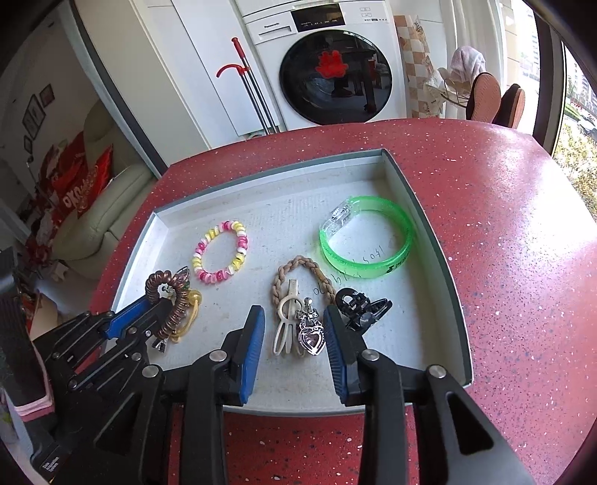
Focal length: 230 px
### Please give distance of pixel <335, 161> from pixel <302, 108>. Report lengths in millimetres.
917 mm

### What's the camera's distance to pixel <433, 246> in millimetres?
129 mm

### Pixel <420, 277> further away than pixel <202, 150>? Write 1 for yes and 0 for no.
0

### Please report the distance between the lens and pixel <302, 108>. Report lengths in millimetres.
912 mm

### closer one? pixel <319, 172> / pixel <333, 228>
Pixel <333, 228>

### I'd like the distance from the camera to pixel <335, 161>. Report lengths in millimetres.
210 mm

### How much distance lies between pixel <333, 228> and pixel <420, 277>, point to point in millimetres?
79 mm

